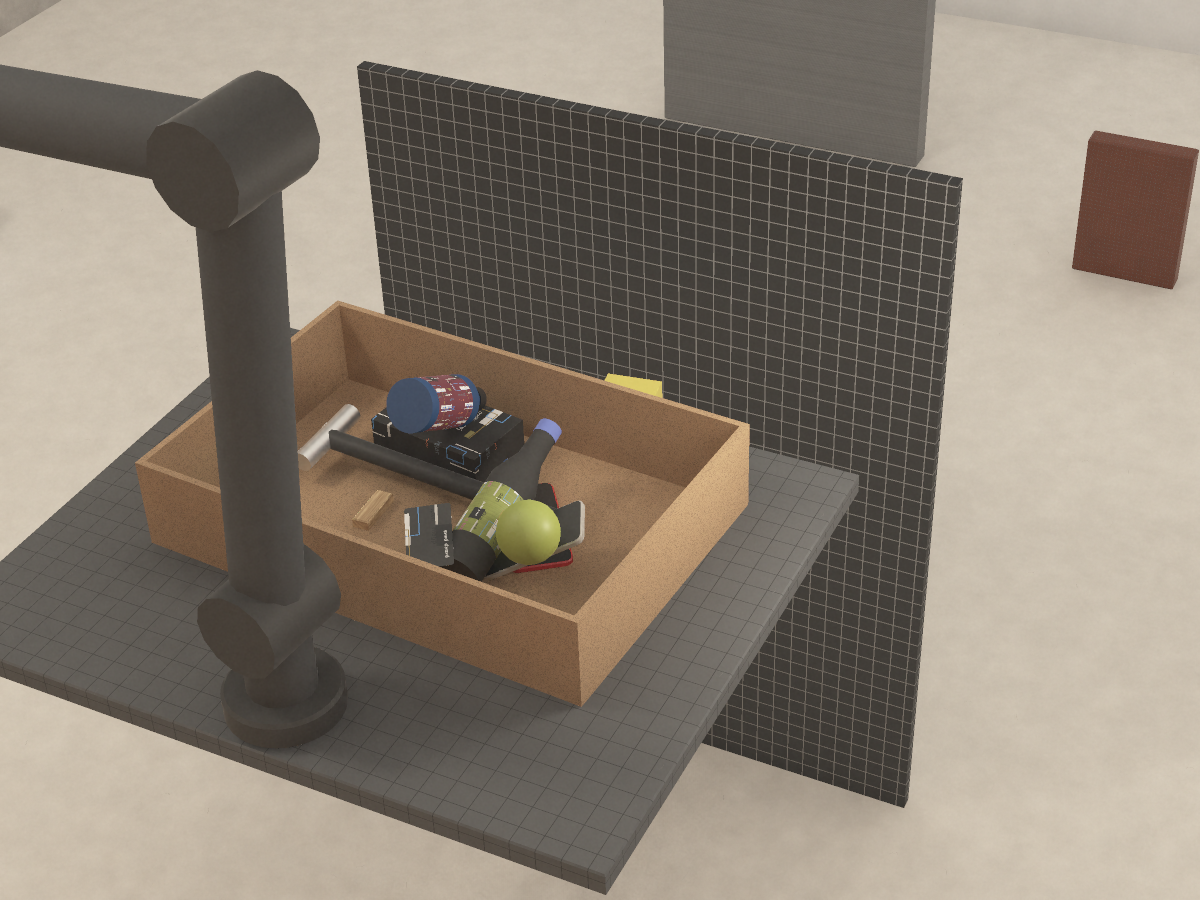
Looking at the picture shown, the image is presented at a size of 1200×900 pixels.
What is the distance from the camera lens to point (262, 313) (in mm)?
1783

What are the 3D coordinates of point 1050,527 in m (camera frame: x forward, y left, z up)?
(3.736, -0.850, -0.146)

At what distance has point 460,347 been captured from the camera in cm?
250.2

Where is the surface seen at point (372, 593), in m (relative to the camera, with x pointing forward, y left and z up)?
(2.211, 0.254, -0.160)

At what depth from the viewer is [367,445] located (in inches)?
96.24

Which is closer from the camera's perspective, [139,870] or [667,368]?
[667,368]

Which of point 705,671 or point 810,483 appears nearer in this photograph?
point 705,671

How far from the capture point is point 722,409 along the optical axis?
9.458 ft

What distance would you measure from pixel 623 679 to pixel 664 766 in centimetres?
13.9

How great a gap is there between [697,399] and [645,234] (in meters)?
0.271

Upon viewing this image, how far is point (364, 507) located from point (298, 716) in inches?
14.95

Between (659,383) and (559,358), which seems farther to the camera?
(559,358)

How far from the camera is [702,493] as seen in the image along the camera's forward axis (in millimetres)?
2264

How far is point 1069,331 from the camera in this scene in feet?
14.020

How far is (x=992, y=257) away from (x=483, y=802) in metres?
2.823

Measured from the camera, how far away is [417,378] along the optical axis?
92.36 inches

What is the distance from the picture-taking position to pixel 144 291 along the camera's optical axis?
178.10 inches
